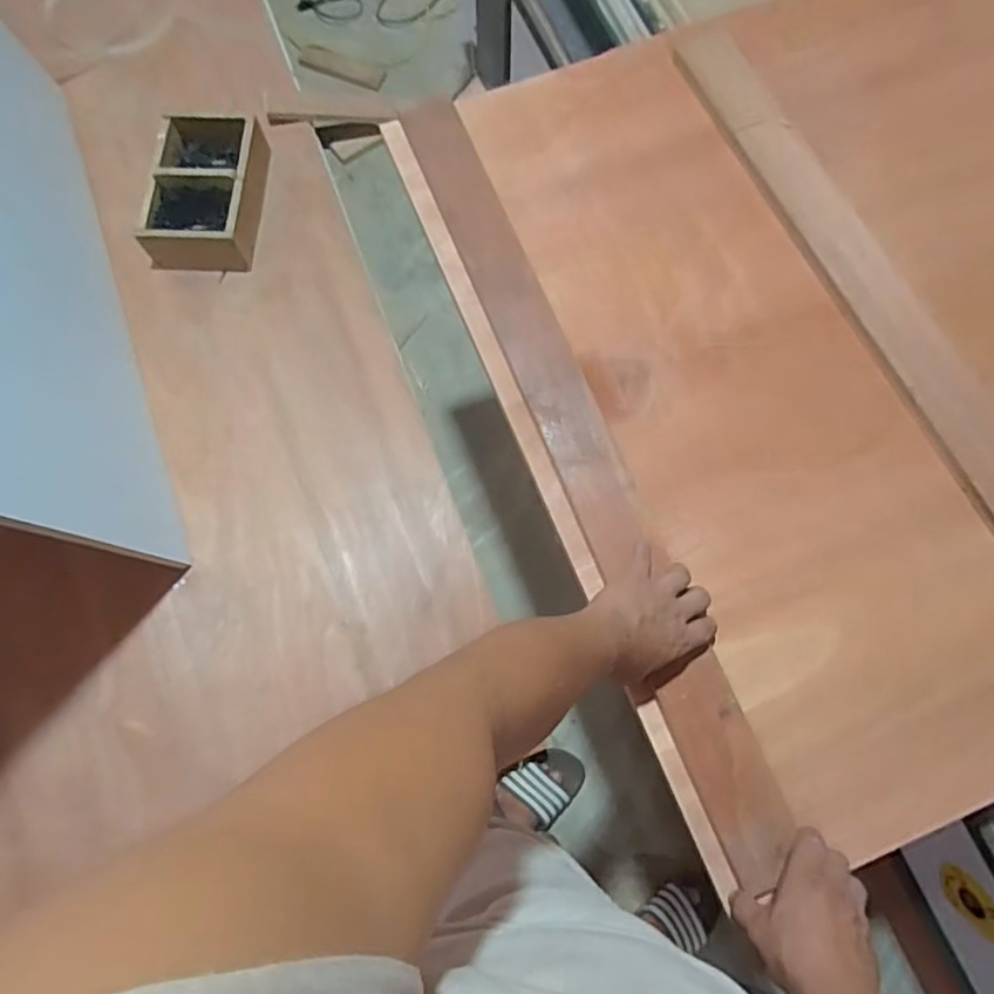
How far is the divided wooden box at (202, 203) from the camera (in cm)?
153.0
